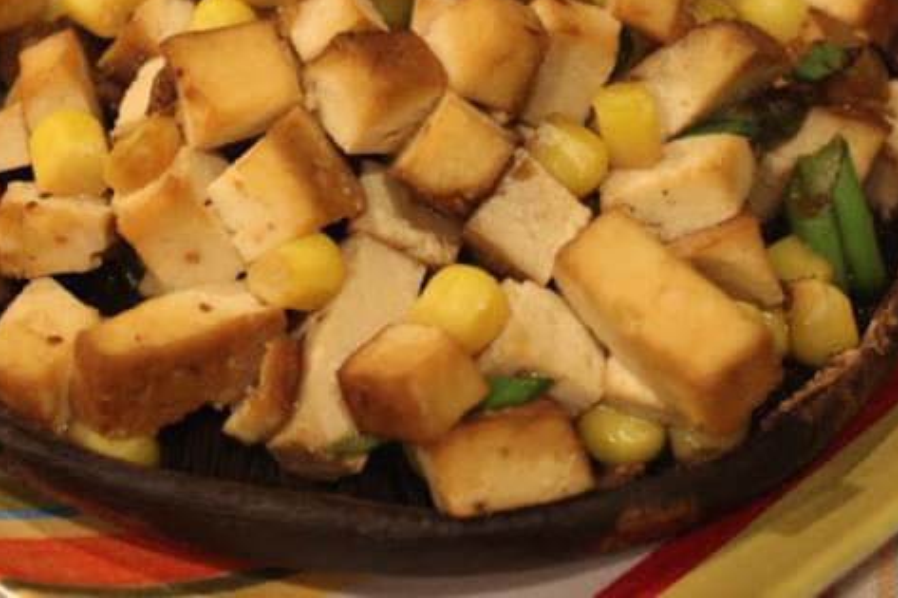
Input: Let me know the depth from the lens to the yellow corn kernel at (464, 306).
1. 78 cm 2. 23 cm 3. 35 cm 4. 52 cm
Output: 2. 23 cm
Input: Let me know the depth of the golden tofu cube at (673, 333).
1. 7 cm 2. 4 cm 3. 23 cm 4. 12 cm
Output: 3. 23 cm
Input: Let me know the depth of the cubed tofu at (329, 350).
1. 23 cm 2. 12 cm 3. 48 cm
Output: 1. 23 cm
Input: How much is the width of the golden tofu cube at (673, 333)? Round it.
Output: 1 cm
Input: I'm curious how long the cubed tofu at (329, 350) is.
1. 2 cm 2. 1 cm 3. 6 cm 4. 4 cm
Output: 1. 2 cm
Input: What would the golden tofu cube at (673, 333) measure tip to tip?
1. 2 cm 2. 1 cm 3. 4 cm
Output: 1. 2 cm
